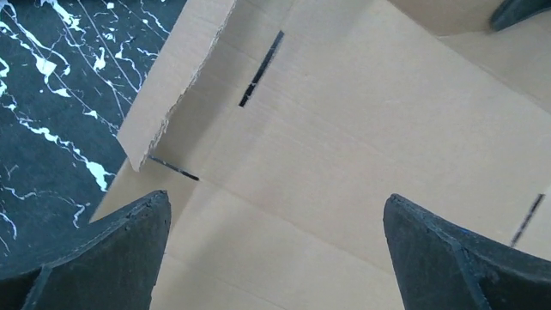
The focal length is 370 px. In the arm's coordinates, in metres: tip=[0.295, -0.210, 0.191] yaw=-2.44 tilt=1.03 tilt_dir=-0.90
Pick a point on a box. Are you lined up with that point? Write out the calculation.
Box: at (337, 93)
Where the gripper would land if lowered straight down: (270, 205)
Error right in the image ≈ 0.049 m
Error up in the image ≈ 0.083 m
Image right, in the arm's axes = (cos(yaw), sin(yaw)) = (cos(-2.44), sin(-2.44)) = (-0.764, -0.645)
Image up, in the arm's axes = (-sin(yaw), cos(yaw)) = (0.645, -0.764)
Move = error right * image right + error up * image up = 0.049 * (-0.764, -0.645) + 0.083 * (0.645, -0.764) = (0.016, -0.095) m
Target = tip + move = (0.295, -0.210) + (0.016, -0.095) = (0.311, -0.305) m
Length of the move = sqrt(0.016^2 + (-0.095)^2) = 0.096 m
Lined up (within 0.02 m)? 0.096 >= 0.02, so no
